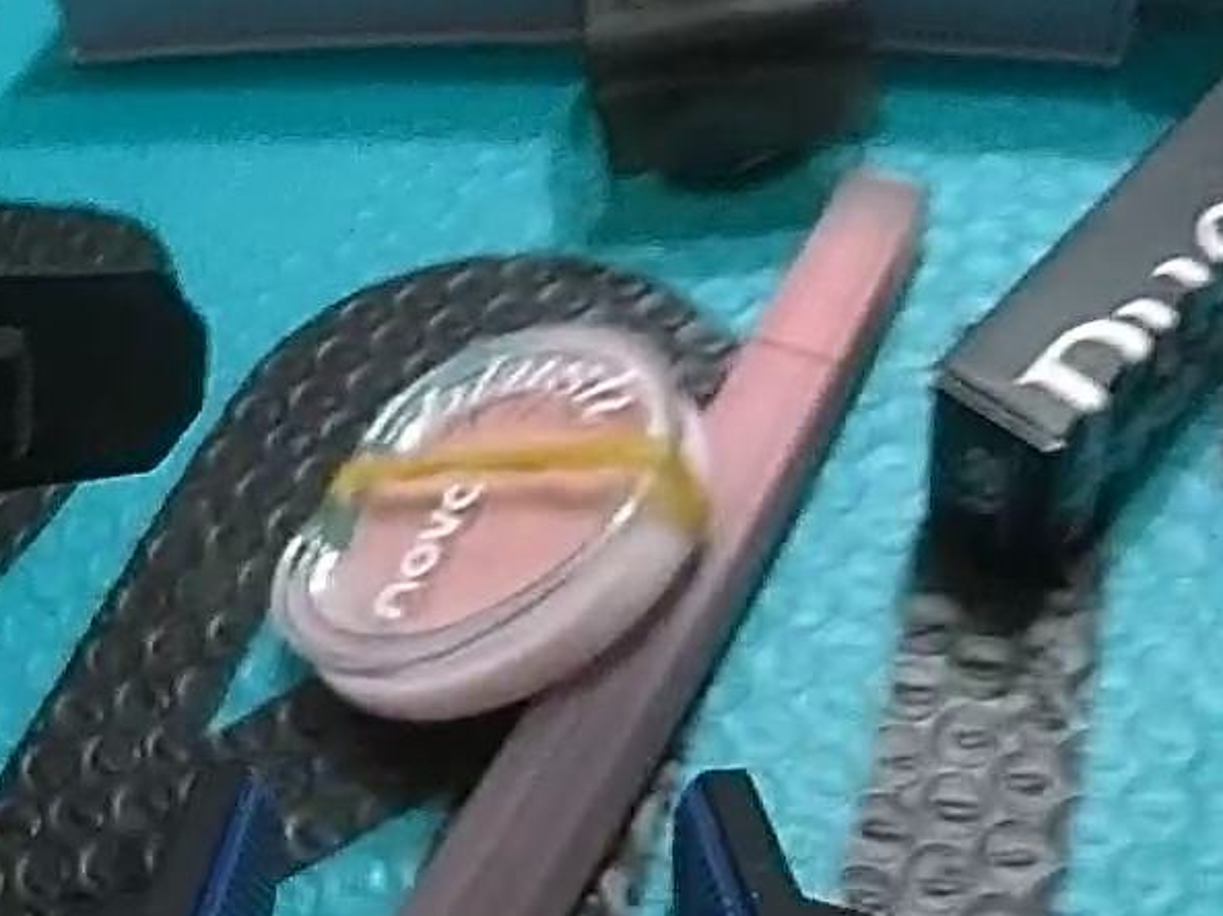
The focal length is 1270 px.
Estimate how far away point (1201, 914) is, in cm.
11.4
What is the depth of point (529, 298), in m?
0.191
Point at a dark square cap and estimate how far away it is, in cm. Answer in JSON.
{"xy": [718, 50], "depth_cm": 17.8}
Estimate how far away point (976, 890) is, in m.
0.123
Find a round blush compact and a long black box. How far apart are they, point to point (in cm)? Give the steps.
Round blush compact: at (502, 535), depth ≈ 14.0 cm
Long black box: at (1172, 298), depth ≈ 13.4 cm
Offset across the image ≈ 8.5 cm
Depth offset = 14.0 − 13.4 = 0.6 cm
Straight-line distance = √(offset across the image² + depth offset²) = √(8.5² + 0.6²) = 8.5 cm
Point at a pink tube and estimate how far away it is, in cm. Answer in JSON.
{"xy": [667, 628], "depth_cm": 13.7}
